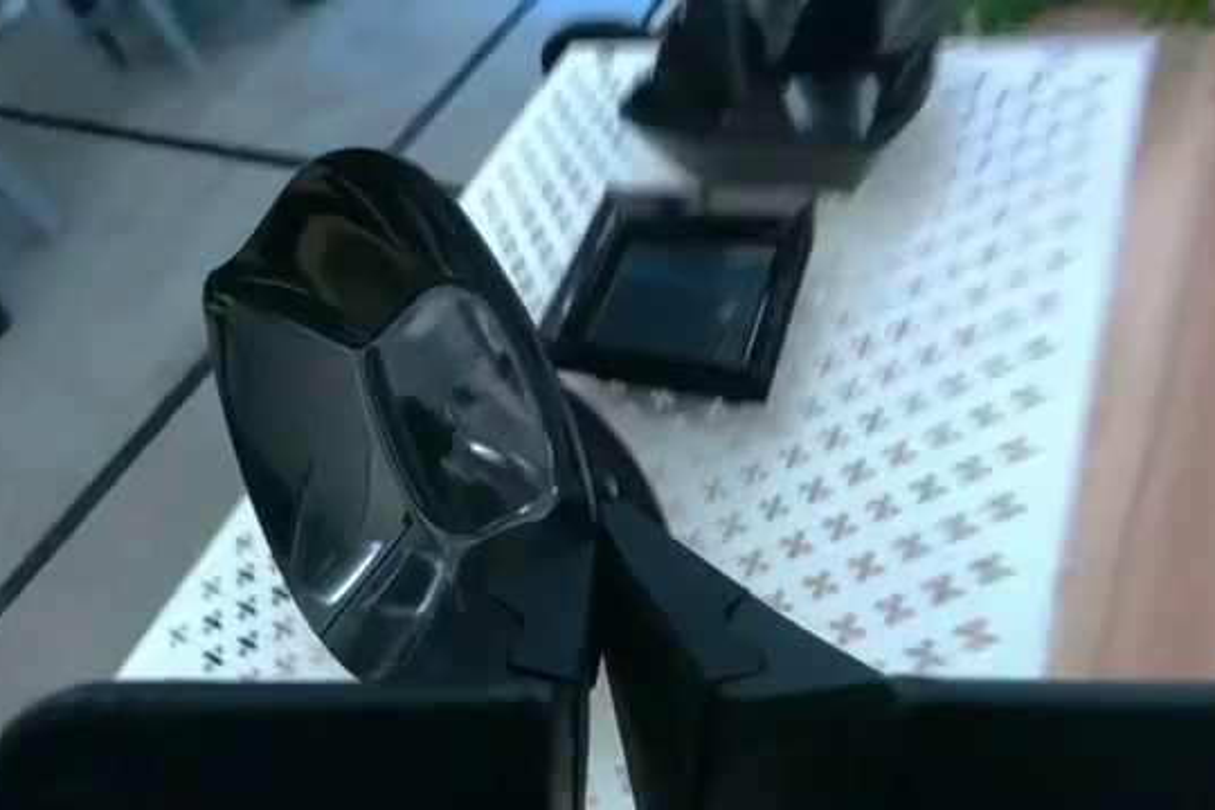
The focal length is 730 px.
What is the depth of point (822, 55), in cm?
24.8
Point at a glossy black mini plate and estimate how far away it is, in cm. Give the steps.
Pixel: (671, 304)
Opposite edges: (571, 267), (792, 305)
Span in pixels = sqrt((792 - 571)^2 + (305 - 267)^2) = 224 px
Actual span: about 6.3 cm
Distance = focal length * actual span / span in pixels = 730 * 6.3 / 224 = 20.5 cm
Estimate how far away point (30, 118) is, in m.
3.182
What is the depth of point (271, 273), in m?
0.134
